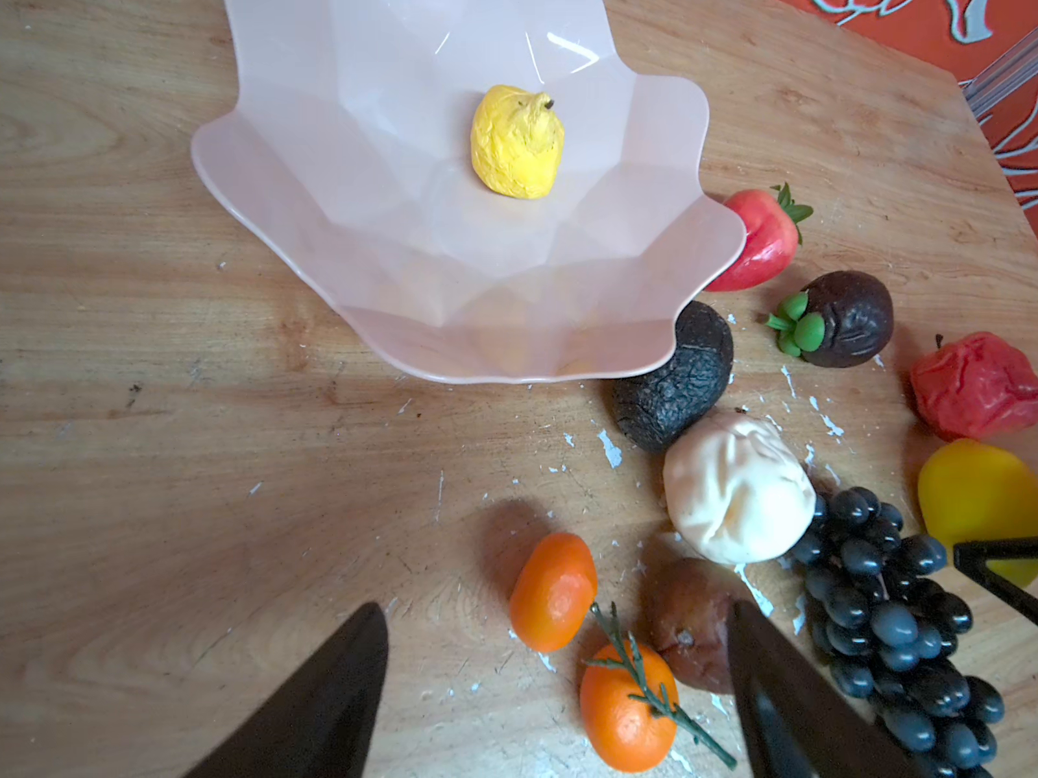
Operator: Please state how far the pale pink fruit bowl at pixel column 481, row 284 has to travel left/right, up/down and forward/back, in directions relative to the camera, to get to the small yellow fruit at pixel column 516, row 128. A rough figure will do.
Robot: 1 inch to the right / 3 inches up / 0 inches back
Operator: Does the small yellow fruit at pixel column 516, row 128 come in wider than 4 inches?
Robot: No
